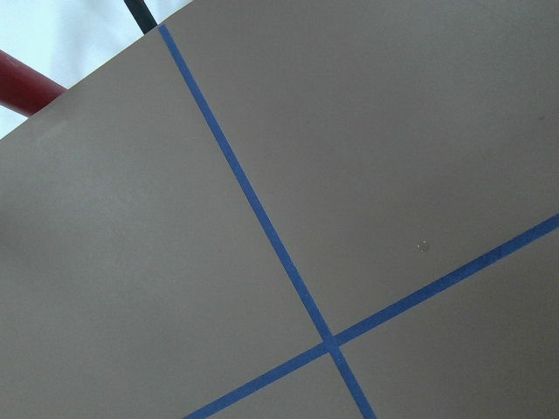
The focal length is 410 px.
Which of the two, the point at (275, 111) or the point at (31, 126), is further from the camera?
point at (31, 126)
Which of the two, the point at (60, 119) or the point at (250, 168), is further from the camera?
point at (60, 119)
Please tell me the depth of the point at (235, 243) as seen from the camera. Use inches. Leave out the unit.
16
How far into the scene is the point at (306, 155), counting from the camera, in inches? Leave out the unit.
16
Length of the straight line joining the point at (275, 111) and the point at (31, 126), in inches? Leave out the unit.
12
